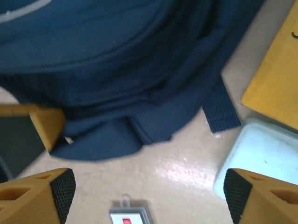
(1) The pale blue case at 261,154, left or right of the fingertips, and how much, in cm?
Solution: Looks like 7.5 cm to the right.
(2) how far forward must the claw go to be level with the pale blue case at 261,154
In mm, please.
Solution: Around 28 mm to go.
